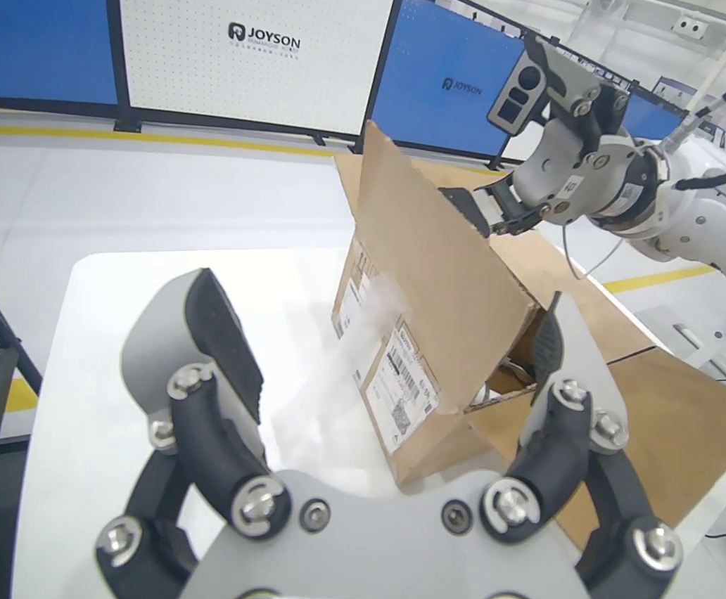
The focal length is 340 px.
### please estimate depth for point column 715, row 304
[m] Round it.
2.40 meters

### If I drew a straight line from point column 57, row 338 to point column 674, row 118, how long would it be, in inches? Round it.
229 inches

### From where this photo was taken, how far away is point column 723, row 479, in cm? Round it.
45 centimeters

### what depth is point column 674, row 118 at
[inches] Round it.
142 inches

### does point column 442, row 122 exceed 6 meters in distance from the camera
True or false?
false

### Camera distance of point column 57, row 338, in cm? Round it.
37 centimeters

